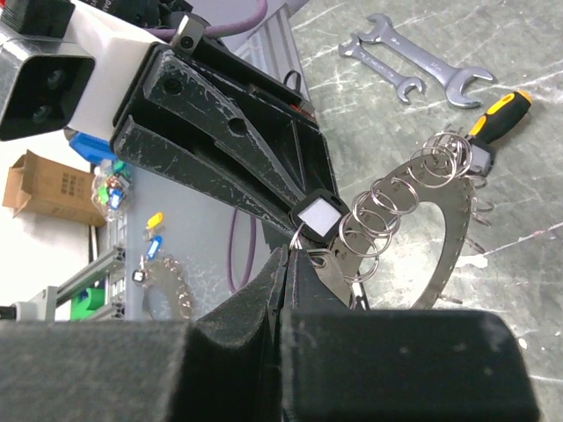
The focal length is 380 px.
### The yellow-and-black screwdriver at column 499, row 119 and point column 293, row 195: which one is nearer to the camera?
point column 293, row 195

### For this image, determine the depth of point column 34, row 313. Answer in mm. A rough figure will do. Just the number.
908

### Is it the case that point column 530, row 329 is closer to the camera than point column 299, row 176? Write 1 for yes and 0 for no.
0

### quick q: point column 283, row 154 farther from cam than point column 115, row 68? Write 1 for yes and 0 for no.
1

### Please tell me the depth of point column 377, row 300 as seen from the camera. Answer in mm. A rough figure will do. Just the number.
418

